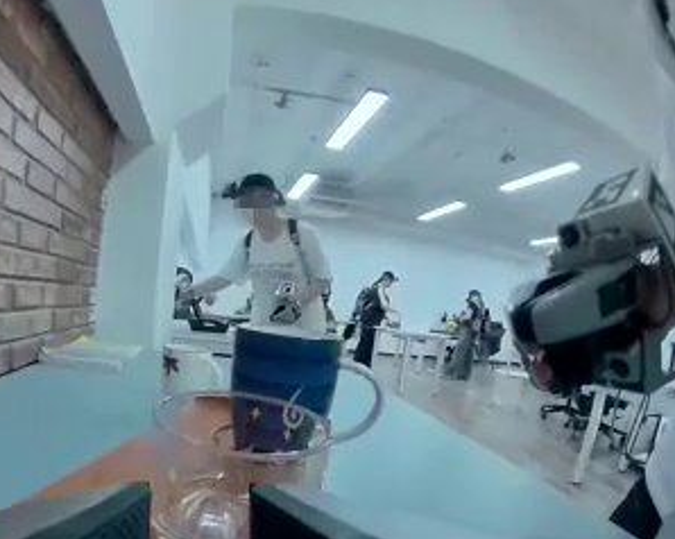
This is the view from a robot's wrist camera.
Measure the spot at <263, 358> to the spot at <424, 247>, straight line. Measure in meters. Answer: 5.43 m
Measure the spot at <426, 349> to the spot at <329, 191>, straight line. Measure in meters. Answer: 2.74 m
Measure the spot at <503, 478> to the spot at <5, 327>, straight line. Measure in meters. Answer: 0.80 m
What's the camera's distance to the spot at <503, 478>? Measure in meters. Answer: 0.43 m
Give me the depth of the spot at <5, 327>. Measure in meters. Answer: 0.38 m
